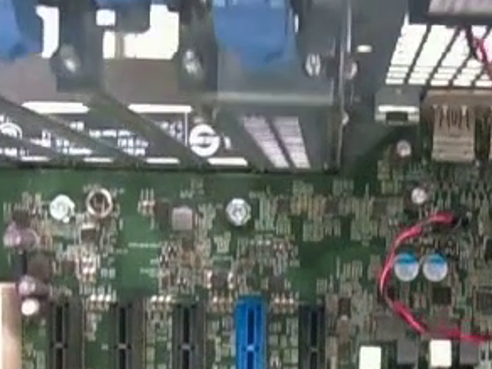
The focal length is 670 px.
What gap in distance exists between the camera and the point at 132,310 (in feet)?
0.720

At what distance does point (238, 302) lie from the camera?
0.704 feet

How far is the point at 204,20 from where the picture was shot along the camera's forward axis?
115mm

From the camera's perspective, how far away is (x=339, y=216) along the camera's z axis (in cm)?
22.0

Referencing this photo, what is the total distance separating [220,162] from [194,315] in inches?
1.95

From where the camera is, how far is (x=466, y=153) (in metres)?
0.202

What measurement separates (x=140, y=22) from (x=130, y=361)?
0.134 meters

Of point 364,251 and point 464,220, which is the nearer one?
point 464,220

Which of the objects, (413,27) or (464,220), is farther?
(464,220)

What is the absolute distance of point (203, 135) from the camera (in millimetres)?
168

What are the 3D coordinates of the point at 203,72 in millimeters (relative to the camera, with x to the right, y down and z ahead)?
(-7, -19, 117)

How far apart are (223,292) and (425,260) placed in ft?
0.222

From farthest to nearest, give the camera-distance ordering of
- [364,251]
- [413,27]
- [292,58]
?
1. [364,251]
2. [413,27]
3. [292,58]

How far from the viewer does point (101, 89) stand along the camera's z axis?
0.123m

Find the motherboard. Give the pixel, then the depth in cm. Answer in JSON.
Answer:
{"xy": [321, 285], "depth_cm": 21.8}

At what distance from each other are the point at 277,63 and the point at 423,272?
116 mm

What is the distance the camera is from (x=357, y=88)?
188 millimetres

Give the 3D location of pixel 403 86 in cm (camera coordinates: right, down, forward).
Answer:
(4.4, -2.7, 18.6)
